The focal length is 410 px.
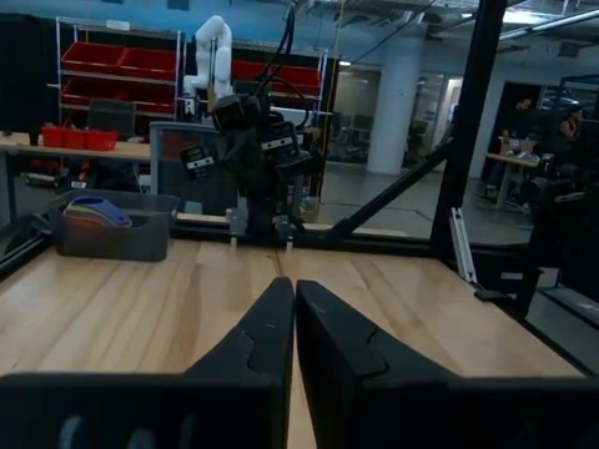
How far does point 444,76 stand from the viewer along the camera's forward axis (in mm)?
5070

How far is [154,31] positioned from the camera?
3.924 m

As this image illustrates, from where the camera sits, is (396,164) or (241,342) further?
(396,164)

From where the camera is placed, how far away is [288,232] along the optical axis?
0.786 meters

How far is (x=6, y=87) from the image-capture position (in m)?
3.624

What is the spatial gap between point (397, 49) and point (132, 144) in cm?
340.0

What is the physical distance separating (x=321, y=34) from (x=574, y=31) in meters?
2.840

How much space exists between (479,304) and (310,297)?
24.84 inches

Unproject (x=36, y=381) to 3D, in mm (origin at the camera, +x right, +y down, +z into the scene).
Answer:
(-22, 13, 32)

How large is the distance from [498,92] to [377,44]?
159.3cm

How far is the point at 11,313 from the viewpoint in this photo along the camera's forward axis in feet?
1.409

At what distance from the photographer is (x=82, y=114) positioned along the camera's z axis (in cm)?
359.5

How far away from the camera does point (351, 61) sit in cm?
494.6

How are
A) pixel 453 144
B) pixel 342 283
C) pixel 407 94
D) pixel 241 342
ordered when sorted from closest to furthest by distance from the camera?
pixel 241 342 < pixel 342 283 < pixel 453 144 < pixel 407 94

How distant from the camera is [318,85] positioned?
4224mm

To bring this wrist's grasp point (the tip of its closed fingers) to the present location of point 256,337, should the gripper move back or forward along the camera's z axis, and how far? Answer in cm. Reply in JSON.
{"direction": "back", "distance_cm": 4.0}

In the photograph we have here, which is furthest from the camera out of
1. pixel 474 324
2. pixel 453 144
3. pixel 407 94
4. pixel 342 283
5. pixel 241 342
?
pixel 407 94

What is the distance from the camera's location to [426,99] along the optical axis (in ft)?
16.778

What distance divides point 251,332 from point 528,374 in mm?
510

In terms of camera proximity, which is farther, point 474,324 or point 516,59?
point 516,59

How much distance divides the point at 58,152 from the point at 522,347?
281.4 centimetres

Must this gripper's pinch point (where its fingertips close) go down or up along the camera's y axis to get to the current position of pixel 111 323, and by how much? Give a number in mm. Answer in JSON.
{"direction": "down", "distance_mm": 94}

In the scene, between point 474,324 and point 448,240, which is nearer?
point 474,324

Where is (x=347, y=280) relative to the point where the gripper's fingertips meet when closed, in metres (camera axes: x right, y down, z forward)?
(0.077, 0.071, 0.561)

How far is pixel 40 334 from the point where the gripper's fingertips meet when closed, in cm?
41.4

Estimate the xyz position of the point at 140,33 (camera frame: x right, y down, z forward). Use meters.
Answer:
(-1.588, -1.914, 3.905)

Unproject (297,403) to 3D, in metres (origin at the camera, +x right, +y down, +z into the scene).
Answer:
(-0.002, 0.164, 0.369)
